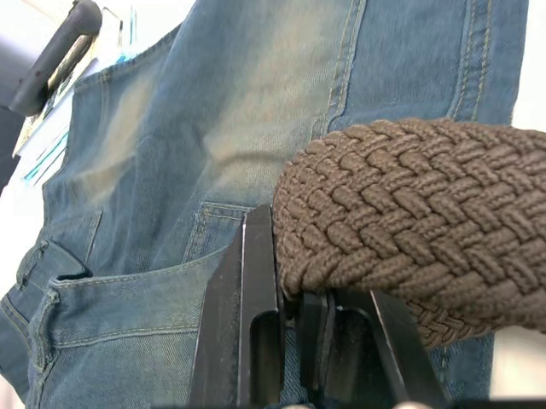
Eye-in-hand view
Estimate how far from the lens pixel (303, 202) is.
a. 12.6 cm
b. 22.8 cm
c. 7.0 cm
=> c.
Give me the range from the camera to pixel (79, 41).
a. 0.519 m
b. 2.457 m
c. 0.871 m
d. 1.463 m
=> a.
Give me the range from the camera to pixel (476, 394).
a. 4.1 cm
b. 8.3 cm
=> b.
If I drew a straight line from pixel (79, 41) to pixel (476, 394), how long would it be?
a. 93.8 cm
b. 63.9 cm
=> b.
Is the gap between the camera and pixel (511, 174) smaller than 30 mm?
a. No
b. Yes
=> a.
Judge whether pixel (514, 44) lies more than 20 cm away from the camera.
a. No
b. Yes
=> a.
